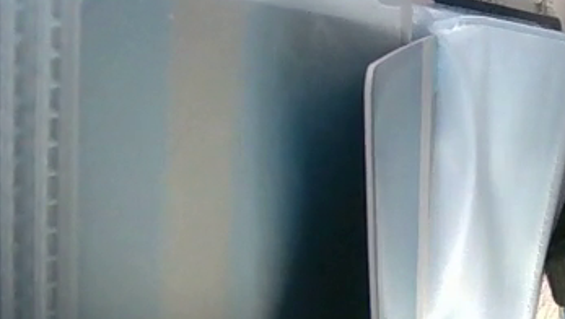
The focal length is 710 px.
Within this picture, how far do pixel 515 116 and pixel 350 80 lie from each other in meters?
0.046

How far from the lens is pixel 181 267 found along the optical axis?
0.291 feet

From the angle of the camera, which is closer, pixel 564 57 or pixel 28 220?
pixel 28 220

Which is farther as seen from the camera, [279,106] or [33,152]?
[279,106]

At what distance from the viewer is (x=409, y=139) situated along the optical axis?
0.108 meters

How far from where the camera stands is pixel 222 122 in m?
0.090

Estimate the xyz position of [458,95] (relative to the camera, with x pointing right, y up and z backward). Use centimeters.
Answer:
(3.0, 1.1, -12.0)

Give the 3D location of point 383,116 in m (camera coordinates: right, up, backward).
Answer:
(0.015, 0.006, -0.101)

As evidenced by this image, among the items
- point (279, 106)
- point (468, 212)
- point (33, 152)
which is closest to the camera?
point (33, 152)

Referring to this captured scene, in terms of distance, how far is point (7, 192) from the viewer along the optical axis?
7.2 cm

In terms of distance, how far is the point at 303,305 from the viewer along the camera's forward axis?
10.7cm

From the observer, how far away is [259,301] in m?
0.100

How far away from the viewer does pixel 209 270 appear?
0.302 ft

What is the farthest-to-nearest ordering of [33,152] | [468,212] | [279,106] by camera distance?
[468,212] > [279,106] > [33,152]

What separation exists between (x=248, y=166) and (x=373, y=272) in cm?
2.4

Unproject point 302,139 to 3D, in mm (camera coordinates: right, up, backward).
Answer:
(3, 3, -101)

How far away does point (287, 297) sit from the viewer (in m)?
0.104

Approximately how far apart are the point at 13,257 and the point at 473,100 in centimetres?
8.1

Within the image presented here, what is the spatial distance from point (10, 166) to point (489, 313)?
0.103 metres

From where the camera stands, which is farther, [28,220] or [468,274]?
[468,274]

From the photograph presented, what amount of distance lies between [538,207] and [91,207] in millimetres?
105

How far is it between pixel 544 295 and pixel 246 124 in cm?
13.0

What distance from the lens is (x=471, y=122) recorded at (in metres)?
0.124
